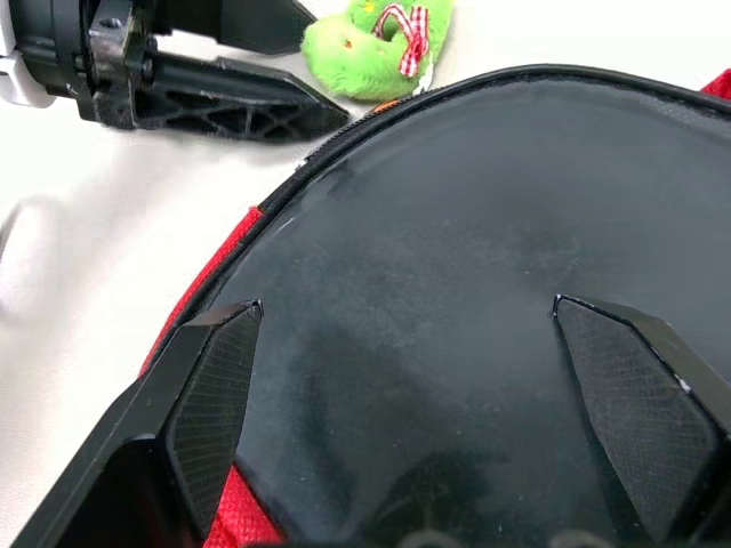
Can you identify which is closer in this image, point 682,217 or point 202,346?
point 202,346

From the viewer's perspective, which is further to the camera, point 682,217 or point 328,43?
point 328,43

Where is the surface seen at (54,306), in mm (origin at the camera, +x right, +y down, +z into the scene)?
(-125, 13, 182)

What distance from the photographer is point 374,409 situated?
0.10 meters

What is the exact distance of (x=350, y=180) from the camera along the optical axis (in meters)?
0.14

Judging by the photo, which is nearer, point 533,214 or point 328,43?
point 533,214

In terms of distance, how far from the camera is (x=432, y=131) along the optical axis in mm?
139

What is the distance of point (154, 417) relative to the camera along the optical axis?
6.1cm

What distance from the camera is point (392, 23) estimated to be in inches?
7.13

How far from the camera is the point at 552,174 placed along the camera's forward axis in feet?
0.41

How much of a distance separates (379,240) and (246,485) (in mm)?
70

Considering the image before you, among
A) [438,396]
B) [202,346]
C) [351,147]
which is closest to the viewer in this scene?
[202,346]

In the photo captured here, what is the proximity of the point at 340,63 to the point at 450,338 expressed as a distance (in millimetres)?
121

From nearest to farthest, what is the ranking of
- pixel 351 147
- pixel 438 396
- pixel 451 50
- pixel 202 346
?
pixel 202 346 → pixel 438 396 → pixel 351 147 → pixel 451 50

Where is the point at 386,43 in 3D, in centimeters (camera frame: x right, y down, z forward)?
(1.1, -9.1, 17.7)

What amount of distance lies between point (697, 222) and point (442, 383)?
0.08 meters

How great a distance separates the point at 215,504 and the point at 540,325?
0.08 meters

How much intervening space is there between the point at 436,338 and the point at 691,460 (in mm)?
57

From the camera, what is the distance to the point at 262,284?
0.12 meters

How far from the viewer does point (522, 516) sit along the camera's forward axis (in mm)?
92

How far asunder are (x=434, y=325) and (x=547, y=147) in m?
0.06

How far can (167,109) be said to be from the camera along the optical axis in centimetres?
16.5

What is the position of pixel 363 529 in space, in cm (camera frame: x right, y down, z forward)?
(0.1, 5.2, 9.2)
